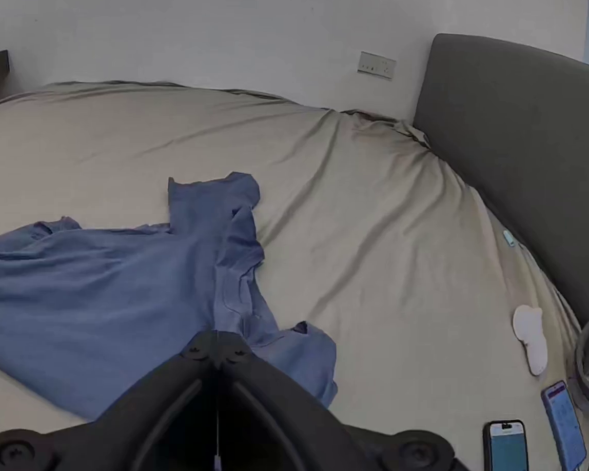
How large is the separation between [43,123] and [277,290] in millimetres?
893

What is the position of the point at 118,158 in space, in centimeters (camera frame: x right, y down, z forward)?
(-38.4, -17.2, 54.6)

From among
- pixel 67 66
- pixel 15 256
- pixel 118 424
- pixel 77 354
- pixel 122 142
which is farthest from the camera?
pixel 67 66

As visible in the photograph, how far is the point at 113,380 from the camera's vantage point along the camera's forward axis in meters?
0.220

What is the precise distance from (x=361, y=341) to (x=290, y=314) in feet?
0.311

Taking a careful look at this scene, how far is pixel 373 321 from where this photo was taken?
0.374 metres

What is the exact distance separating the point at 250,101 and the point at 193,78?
337 mm

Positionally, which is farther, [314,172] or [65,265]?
[314,172]

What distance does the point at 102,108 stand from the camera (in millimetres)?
789

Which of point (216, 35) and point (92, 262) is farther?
point (216, 35)

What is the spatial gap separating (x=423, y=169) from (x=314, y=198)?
19.70 inches

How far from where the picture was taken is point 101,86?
40.51 inches

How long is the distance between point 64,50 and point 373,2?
1.549 m

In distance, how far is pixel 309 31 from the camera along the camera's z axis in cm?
109.2

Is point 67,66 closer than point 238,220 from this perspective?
No

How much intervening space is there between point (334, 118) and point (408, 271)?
866mm

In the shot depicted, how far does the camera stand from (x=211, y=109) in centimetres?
94.1

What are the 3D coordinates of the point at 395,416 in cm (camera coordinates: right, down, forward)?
(12.1, 19.4, 27.5)

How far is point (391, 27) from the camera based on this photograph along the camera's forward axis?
1089 mm

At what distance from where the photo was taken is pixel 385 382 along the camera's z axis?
30.7cm

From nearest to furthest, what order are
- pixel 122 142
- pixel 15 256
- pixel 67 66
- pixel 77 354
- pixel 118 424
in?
pixel 118 424 → pixel 77 354 → pixel 15 256 → pixel 122 142 → pixel 67 66

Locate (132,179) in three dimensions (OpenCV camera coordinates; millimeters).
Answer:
(-308, -107, 492)

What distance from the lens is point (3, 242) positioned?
277 millimetres
